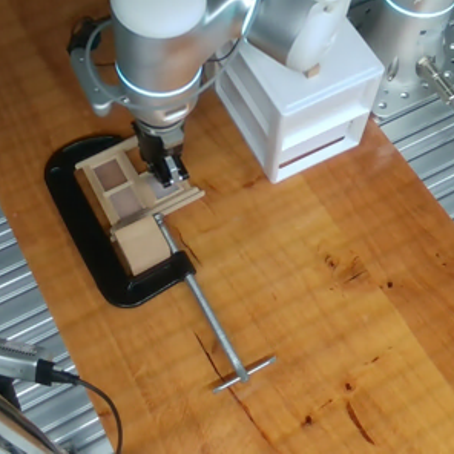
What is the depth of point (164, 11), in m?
0.670
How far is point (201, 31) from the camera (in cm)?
73.0
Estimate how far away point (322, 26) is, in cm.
74.3
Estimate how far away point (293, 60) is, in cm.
77.3
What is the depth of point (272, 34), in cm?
76.5
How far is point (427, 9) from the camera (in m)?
1.072
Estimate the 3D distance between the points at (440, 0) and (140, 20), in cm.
55.9
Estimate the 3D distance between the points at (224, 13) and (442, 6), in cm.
47.4
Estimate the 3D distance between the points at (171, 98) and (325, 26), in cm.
19.7
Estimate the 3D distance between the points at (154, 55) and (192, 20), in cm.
6.0
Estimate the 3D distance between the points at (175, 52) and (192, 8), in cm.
6.3
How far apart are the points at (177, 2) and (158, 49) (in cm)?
6.6
